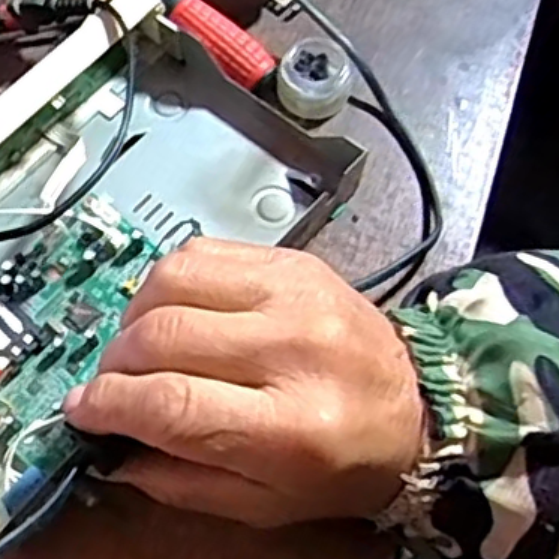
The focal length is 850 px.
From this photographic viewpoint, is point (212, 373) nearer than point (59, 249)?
Yes

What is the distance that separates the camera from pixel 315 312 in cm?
27.5

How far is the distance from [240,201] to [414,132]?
89 mm

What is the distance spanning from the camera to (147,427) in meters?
0.261

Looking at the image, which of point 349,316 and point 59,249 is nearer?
point 349,316

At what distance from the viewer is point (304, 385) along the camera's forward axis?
262mm

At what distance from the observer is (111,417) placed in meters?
0.267

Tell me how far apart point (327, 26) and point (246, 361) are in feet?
0.670

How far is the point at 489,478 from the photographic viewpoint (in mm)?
302

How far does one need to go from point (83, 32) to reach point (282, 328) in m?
0.205

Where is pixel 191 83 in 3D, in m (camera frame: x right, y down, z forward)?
(-0.044, -0.099, 0.418)

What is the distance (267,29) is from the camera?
1.438 feet

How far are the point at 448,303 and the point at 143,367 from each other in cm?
12.3

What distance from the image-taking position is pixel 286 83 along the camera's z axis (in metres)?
0.400

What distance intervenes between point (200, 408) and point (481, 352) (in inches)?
4.24

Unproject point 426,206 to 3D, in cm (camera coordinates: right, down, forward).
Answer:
(6.5, -3.4, 39.5)

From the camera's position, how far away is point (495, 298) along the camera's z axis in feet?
1.061

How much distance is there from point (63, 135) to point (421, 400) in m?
0.213

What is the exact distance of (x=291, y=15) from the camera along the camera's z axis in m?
0.438

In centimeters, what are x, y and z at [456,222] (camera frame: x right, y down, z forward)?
(7.7, -2.6, 39.3)
